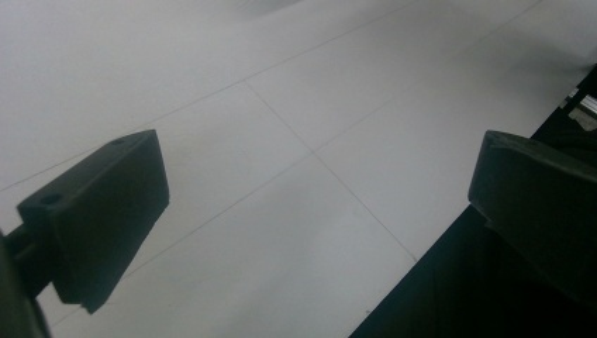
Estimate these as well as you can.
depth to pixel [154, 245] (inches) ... 7.4
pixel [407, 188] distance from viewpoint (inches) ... 9.3
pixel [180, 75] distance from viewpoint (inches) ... 10.3
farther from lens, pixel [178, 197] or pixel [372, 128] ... pixel [372, 128]
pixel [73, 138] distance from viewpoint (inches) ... 8.4
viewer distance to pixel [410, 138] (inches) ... 10.4
